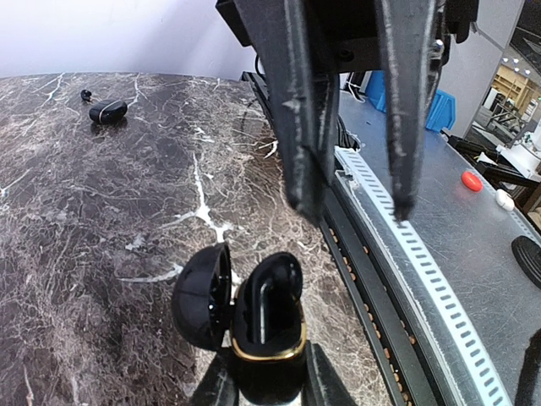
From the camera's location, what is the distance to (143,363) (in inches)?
5.89

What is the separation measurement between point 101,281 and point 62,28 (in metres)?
0.624

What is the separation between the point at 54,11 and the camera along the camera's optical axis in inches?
16.80

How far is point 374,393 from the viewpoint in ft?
0.533

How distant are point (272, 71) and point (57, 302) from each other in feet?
0.660

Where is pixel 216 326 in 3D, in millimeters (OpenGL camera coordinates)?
(-13, -33, -73)

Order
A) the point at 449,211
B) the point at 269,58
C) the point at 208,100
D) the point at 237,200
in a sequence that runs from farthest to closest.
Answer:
the point at 208,100
the point at 449,211
the point at 237,200
the point at 269,58

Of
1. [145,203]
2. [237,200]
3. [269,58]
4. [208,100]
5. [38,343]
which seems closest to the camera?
[269,58]

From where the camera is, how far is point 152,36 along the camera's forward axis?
53.6 cm

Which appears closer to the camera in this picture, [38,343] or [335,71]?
[335,71]

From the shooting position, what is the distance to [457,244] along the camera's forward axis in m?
0.311

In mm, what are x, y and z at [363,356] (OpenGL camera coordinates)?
(73, -112, -185)

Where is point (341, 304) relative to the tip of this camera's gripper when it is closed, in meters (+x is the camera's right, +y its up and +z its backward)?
(0.060, -0.026, -0.126)

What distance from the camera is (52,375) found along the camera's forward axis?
0.123 m

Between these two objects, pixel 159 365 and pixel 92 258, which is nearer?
pixel 159 365

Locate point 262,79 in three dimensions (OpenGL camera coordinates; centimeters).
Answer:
(-0.3, 28.0, -61.4)

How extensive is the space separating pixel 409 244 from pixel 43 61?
0.808 m

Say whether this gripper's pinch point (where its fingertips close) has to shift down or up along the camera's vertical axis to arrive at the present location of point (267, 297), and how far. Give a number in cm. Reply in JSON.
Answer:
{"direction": "up", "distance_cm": 2.7}

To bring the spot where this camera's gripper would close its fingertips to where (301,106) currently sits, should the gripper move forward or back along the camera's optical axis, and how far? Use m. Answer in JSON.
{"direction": "back", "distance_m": 0.031}

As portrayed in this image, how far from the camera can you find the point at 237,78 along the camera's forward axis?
25.57 inches

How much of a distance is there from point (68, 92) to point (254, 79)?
0.390 meters

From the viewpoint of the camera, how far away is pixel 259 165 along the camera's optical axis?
1.125 feet

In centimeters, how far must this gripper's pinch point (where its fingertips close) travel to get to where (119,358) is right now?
11.5

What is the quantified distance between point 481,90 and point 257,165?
1320 millimetres

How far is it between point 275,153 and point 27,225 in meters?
0.297

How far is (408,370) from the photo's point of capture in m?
0.180

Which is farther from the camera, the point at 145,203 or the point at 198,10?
the point at 198,10
